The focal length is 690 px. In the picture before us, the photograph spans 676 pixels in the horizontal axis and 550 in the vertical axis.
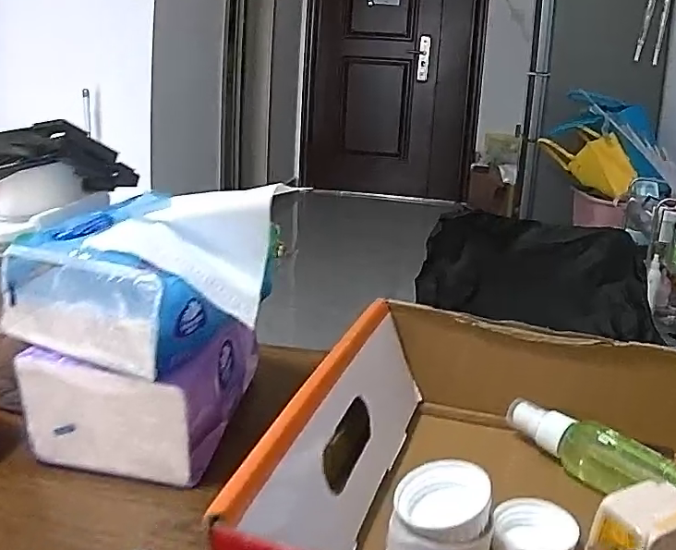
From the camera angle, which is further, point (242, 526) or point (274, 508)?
point (274, 508)

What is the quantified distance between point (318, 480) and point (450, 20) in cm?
448.3

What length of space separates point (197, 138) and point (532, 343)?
9.481 ft

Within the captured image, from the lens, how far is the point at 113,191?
0.437 meters

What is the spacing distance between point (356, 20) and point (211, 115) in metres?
1.665

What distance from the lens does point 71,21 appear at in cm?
247.8

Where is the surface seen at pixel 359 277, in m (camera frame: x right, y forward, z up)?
(0.096, 3.080, -0.011)

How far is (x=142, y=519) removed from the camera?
0.312 metres

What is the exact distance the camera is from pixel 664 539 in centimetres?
25.0

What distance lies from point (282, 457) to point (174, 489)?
11.5 centimetres

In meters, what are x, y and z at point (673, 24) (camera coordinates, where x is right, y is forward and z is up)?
(1.346, 2.493, 1.090)

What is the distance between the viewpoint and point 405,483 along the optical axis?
0.949ft

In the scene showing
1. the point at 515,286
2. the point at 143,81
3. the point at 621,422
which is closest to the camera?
the point at 621,422

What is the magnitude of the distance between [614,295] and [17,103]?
7.890 ft

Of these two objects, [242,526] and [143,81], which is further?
[143,81]

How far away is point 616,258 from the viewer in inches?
54.98

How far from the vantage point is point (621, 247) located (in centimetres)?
140.1

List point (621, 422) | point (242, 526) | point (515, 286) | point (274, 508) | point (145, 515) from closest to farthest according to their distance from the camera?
1. point (242, 526)
2. point (274, 508)
3. point (145, 515)
4. point (621, 422)
5. point (515, 286)

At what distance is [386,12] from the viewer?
437.7 cm

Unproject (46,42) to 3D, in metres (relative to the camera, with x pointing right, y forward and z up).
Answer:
(-1.173, 2.517, 0.970)

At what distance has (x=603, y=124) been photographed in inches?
94.46

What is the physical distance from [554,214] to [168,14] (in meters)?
1.782

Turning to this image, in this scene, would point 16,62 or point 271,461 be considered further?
point 16,62
